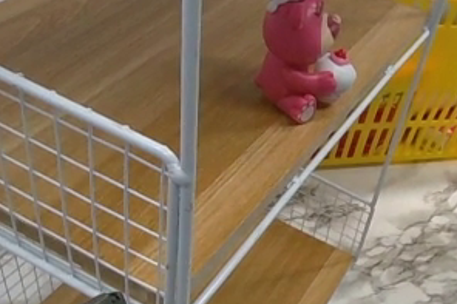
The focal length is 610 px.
is the pink-red toy near x=303, y=77 over 2.6 cm wide Answer: yep
Give the depth of the pink-red toy near x=303, y=77 relative to the camera. Answer: around 28.3 cm
